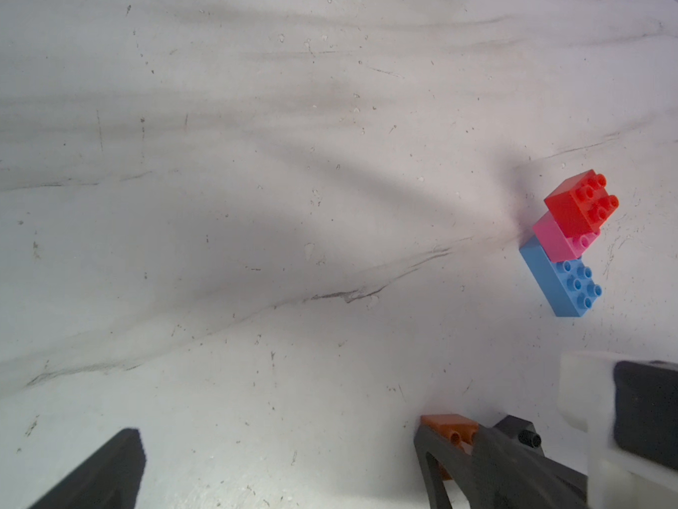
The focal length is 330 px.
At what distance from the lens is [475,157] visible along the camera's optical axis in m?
0.288

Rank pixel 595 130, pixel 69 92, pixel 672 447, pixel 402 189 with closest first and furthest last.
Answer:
1. pixel 672 447
2. pixel 69 92
3. pixel 402 189
4. pixel 595 130

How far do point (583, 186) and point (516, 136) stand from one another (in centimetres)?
9.1

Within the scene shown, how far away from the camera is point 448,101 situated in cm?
28.6

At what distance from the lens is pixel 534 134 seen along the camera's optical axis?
1.049 feet

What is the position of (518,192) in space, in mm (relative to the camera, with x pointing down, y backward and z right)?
(-49, -301, 152)

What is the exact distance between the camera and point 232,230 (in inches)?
7.98

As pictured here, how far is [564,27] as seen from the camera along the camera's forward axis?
36.0cm

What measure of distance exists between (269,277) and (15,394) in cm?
13.7

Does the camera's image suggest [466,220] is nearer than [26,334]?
No

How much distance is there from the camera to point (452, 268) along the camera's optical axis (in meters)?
0.262

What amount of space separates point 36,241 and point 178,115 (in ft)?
0.334

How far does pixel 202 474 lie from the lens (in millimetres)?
177

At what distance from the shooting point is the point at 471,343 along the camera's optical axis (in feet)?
0.848

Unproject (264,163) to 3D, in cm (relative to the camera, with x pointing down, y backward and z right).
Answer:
(-5.6, -21.7, -5.0)

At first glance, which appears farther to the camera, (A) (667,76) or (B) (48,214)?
(A) (667,76)

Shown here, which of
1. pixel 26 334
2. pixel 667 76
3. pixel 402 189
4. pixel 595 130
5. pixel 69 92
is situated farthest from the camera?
pixel 667 76

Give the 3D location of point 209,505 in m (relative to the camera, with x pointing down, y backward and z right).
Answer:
(0.127, -0.176, -0.071)

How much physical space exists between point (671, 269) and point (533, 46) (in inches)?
9.89

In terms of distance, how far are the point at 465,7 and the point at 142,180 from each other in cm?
30.5

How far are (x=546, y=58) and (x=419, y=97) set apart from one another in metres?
0.162

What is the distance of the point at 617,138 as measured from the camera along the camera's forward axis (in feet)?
1.203
